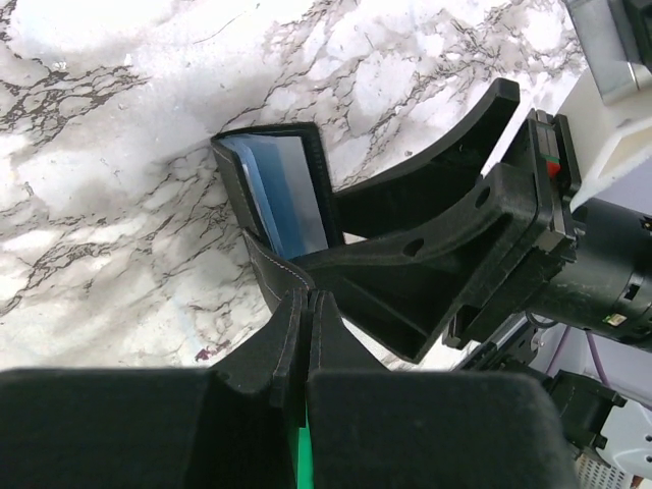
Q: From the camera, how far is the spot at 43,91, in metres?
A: 0.182m
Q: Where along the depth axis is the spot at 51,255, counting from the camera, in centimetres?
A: 20.0cm
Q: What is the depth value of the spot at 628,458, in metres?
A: 0.383m
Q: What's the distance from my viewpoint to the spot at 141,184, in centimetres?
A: 21.7cm
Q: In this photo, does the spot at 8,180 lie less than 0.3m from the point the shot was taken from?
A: Yes
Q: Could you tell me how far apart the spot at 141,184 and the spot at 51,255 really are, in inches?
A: 2.2in
